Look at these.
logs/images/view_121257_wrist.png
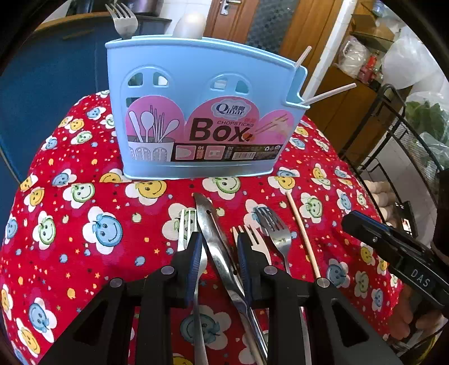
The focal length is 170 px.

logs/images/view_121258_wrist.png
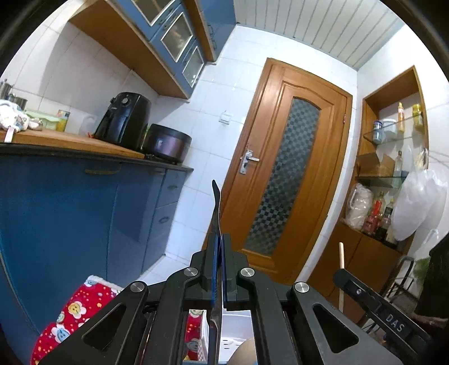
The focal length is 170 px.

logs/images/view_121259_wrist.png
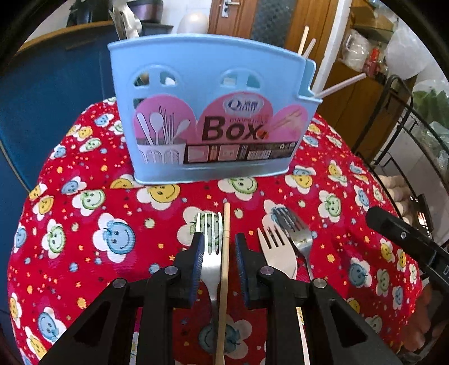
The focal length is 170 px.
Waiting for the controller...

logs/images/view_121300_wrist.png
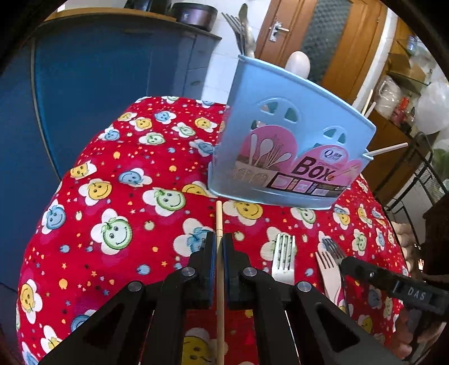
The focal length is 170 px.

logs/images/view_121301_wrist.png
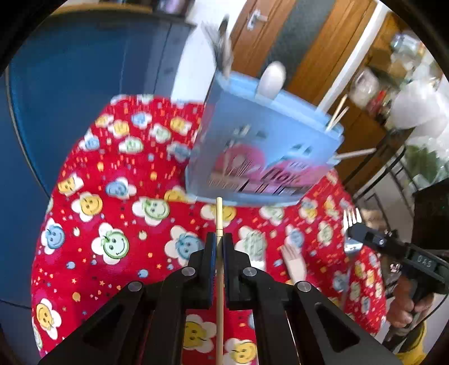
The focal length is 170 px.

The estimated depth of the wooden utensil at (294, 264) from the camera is 182 mm.
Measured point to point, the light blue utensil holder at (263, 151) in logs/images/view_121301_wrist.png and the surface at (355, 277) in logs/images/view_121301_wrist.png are 271 mm apart.
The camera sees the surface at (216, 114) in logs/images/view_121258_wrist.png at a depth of 1259 mm.
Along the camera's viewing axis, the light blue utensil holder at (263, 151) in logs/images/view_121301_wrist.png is 158 mm out.
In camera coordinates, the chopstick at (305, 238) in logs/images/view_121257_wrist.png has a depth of 160 mm.
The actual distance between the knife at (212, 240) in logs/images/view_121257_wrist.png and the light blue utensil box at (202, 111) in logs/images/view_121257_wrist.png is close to 100 mm.
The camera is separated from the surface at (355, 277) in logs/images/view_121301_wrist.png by 206 mm.
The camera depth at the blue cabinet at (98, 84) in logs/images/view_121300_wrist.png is 328 mm.
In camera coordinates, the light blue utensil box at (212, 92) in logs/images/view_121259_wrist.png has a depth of 108 mm.
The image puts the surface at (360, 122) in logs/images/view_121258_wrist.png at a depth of 1025 mm.
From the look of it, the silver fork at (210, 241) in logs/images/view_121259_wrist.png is 132 mm from the camera.
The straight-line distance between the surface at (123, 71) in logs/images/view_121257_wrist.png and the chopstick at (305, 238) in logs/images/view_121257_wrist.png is 217 mm.
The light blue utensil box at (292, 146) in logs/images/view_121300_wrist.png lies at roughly 138 mm from the camera.
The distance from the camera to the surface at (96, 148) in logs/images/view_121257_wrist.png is 184 mm.
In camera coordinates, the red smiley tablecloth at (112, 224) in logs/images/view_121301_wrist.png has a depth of 145 mm.
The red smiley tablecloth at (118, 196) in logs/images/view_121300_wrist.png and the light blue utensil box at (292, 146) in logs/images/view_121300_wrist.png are 163 mm apart.
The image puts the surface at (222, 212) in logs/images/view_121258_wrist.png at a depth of 1289 mm.
